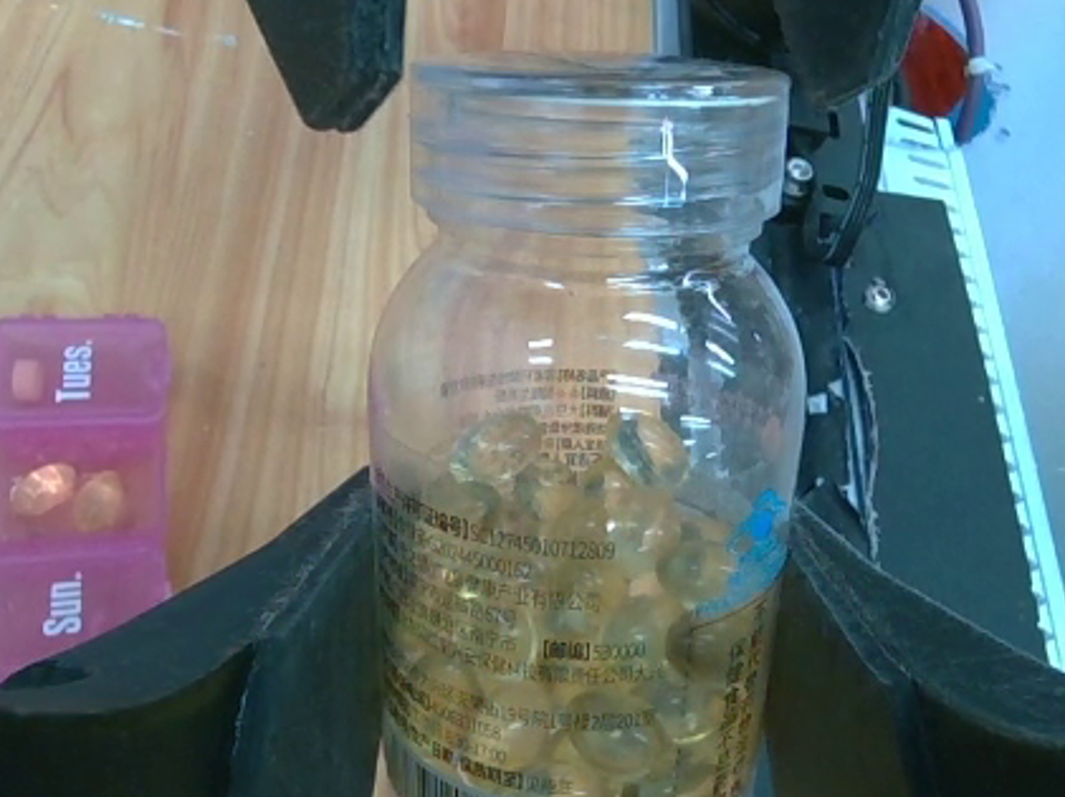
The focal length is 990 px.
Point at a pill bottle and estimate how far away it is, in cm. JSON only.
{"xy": [588, 370], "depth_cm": 9.4}
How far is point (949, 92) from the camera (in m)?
0.413
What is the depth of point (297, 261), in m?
0.282
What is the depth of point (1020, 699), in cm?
7.2
